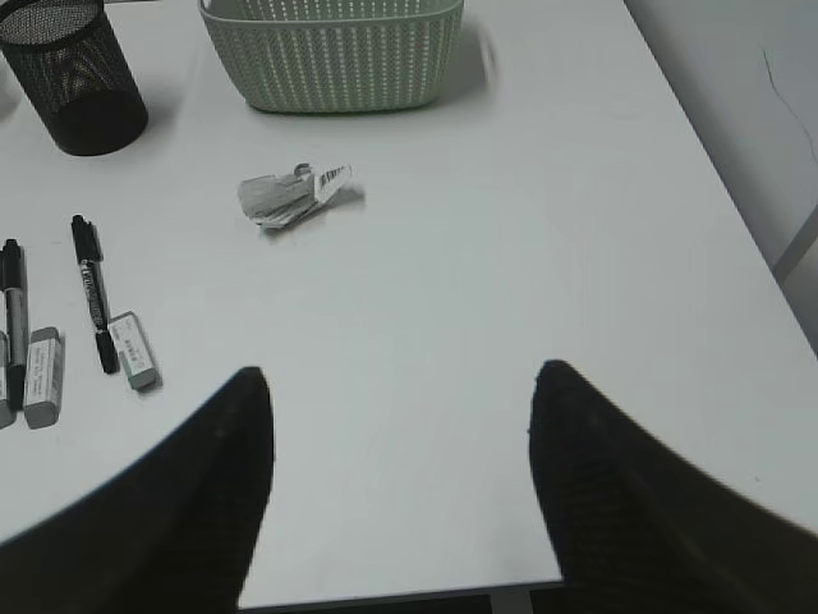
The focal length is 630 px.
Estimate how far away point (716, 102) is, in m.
0.503
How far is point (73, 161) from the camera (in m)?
0.474
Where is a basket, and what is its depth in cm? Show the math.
Position in the image: (297, 56)
Edge pixels: (220, 56), (449, 56)
Apparent span = 449 − 220 = 229 px
Real span ≈ 16.6 cm
Depth = focal length × real span ÷ apparent span = 630 × 16.6 ÷ 229 = 45.7 cm
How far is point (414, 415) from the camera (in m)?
0.348
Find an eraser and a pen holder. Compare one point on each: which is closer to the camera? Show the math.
Eraser: at (44, 365), depth ≈ 36.1 cm
Pen holder: at (58, 44), depth ≈ 41.2 cm
Comparison: 36.1 < 41.2
Closer to the camera: eraser
